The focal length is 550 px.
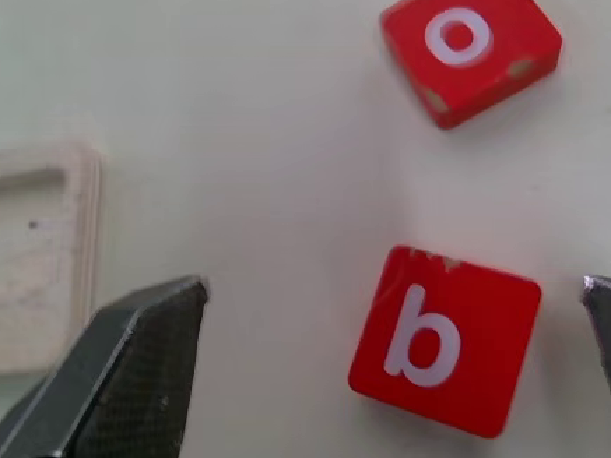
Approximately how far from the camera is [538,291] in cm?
9.9

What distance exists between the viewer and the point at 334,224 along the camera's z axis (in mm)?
127

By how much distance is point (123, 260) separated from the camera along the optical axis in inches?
5.54

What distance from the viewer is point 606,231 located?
0.355ft

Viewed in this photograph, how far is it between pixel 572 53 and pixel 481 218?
0.04m

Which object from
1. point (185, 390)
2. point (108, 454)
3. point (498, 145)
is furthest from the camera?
point (498, 145)

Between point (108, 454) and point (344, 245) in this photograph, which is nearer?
point (108, 454)

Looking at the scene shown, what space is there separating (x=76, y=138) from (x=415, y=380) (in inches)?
4.37

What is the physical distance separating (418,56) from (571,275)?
0.189ft

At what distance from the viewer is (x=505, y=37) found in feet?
0.39

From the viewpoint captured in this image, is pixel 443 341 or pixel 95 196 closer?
pixel 443 341

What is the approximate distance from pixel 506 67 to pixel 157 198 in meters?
0.09

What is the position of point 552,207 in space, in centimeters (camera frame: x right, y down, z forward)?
(5.2, -0.5, 11.3)

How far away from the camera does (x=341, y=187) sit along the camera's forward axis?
12.9 cm

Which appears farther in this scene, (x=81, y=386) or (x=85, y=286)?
(x=85, y=286)

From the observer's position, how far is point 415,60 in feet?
0.40

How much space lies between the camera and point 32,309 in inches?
5.55

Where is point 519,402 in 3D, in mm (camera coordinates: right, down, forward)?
(42, 34, 103)

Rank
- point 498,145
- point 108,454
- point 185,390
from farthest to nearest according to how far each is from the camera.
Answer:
point 498,145 > point 185,390 > point 108,454

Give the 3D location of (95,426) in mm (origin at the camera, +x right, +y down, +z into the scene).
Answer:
(-23, 22, 62)

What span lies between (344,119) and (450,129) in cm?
2.5

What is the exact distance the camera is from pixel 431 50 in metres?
0.12

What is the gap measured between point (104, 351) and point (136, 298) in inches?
0.63
